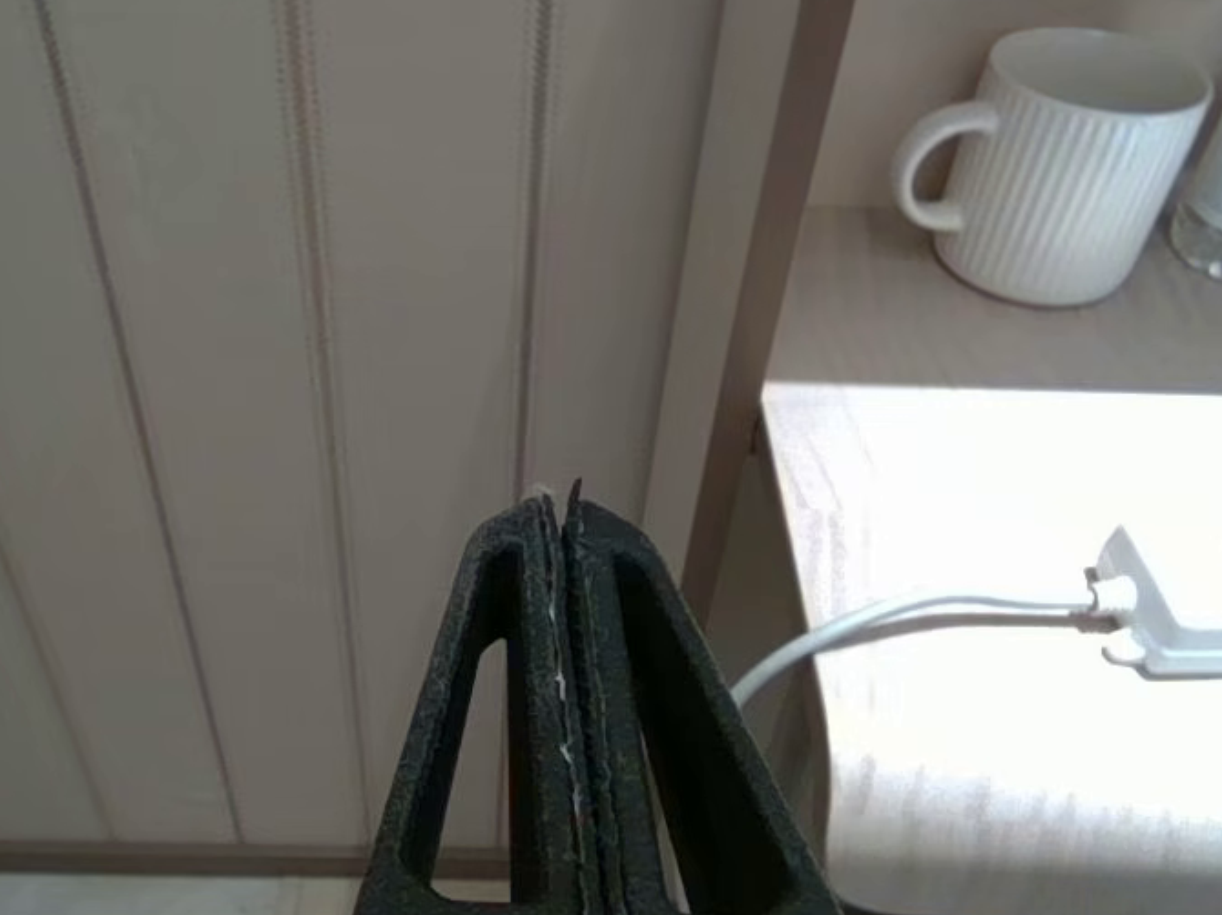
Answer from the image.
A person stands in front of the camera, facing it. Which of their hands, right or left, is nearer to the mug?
left
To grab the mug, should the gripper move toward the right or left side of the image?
right
